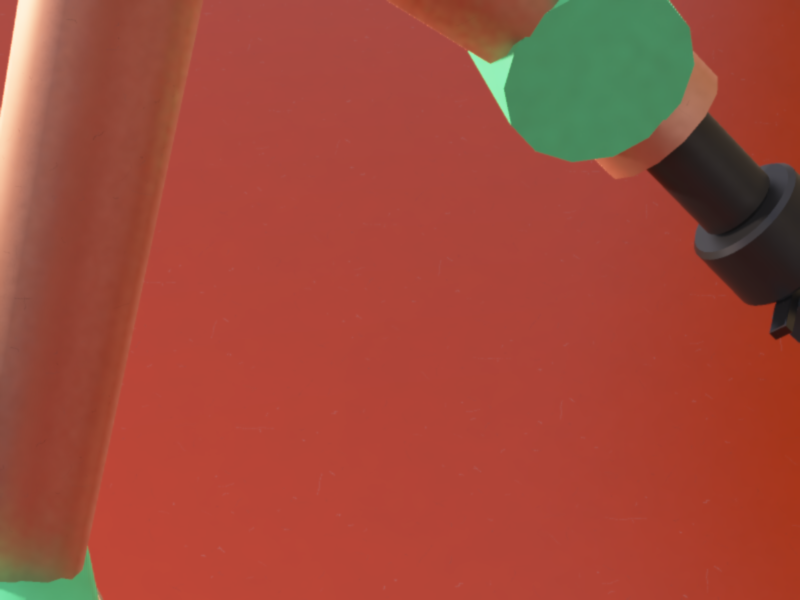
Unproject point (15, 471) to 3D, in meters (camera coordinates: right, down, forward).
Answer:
(-0.166, 0.074, 0.880)

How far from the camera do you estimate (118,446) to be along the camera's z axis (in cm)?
239.8

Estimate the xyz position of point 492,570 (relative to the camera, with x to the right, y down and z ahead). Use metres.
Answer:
(0.102, 0.298, 2.249)

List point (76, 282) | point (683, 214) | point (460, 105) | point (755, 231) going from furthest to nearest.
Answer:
point (460, 105), point (683, 214), point (755, 231), point (76, 282)

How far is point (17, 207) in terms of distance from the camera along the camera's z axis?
0.814 metres

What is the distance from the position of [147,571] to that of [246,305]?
19.40 inches

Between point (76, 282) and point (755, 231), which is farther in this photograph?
point (755, 231)

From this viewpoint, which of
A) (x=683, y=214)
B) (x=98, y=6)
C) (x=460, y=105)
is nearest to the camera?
(x=98, y=6)

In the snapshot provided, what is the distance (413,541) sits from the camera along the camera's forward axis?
2282 mm

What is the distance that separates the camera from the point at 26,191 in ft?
2.652

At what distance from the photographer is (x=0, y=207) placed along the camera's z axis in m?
0.823

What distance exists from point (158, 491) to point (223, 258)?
46.1cm

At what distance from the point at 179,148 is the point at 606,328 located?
2.311ft

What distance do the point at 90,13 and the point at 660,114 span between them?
0.972 ft

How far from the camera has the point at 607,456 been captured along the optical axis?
2.407m

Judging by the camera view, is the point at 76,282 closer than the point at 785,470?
Yes

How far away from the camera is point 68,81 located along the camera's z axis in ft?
2.547

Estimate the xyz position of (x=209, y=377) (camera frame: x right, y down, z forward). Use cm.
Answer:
(-23.4, 9.5, 250.5)

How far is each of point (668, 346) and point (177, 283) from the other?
0.639 meters

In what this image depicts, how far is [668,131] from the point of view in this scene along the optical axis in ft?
3.098

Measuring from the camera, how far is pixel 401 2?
2.828ft

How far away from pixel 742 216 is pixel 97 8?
1.183 ft
